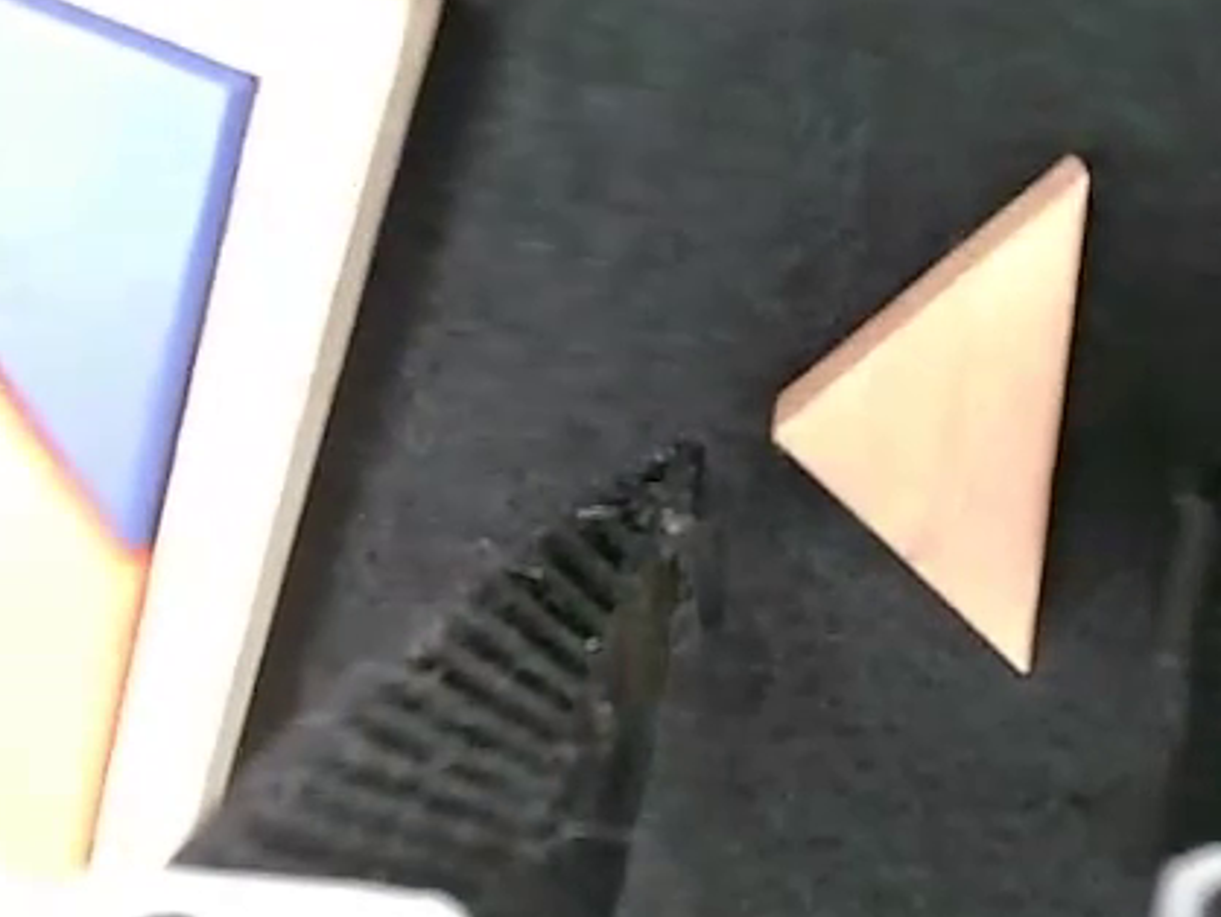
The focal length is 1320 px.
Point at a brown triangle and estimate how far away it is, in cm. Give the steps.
Pixel: (924, 421)
Edge pixels: (793, 383), (1060, 416)
Span in pixels = sqrt((1060 - 793)^2 + (416 - 383)^2) = 269 px
True span: about 2.4 cm
Distance from the camera = focal length * true span / span in pixels = 1320 * 2.4 / 269 = 11.8 cm
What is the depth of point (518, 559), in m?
0.110
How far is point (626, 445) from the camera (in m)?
0.128
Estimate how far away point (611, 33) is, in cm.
11.3
